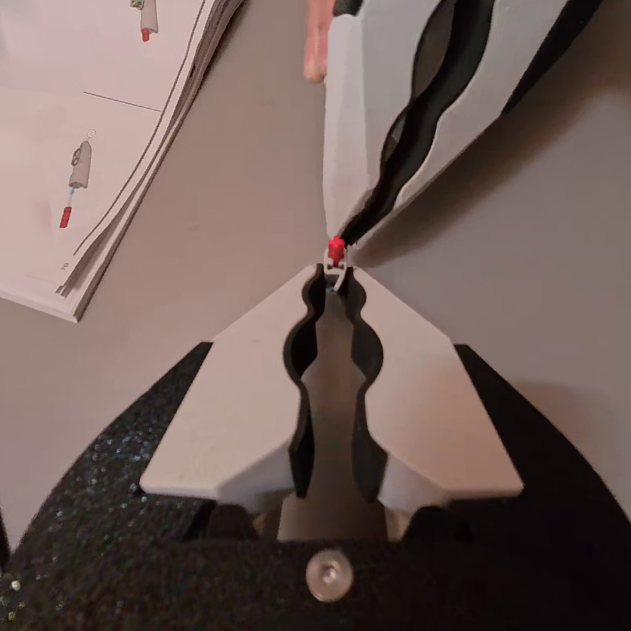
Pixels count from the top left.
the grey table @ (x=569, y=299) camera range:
147 millimeters
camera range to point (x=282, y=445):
72 millimeters
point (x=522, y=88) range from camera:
121 millimeters
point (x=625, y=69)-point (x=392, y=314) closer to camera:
point (x=392, y=314)
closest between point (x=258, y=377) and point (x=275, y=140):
point (x=258, y=377)
